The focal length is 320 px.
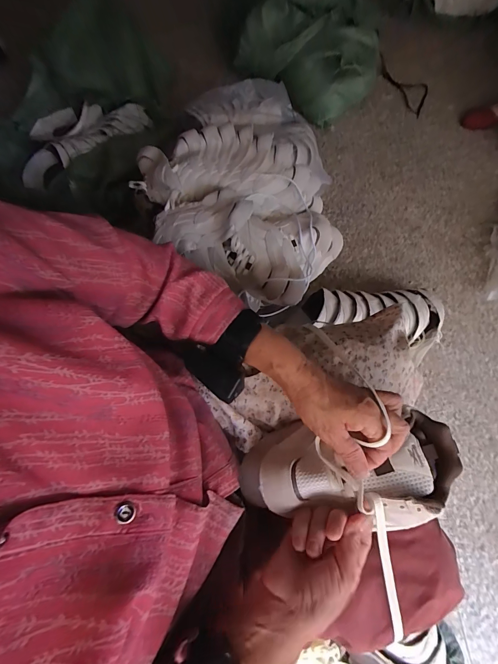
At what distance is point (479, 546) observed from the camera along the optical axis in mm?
715

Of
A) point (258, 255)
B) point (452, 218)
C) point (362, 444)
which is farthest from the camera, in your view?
point (452, 218)

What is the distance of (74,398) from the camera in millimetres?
208

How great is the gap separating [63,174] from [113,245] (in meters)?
0.742

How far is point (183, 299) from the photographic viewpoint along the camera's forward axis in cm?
32.7

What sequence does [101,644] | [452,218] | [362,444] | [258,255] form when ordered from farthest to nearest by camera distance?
1. [452,218]
2. [258,255]
3. [362,444]
4. [101,644]

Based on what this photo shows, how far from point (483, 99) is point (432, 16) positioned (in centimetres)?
39.2

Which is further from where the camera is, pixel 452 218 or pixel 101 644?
pixel 452 218

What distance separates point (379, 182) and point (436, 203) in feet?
0.588

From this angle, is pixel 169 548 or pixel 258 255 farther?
pixel 258 255

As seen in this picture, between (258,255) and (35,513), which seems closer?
(35,513)

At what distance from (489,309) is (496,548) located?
583mm

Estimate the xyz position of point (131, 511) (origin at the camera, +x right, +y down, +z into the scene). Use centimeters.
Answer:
(-7.8, 12.0, 21.3)

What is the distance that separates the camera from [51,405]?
0.203m

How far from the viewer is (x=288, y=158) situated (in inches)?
27.15

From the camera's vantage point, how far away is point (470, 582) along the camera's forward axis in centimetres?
69.1

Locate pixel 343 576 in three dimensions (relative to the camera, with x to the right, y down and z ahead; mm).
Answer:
(84, 216, 282)

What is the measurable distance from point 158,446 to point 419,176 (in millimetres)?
1110

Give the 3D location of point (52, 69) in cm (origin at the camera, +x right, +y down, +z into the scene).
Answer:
(-60.0, -80.1, 97.3)

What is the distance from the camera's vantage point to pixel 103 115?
871 mm

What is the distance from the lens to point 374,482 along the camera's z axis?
13.06 inches

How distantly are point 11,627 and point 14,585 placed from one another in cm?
2.0

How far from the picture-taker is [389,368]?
1.290 feet
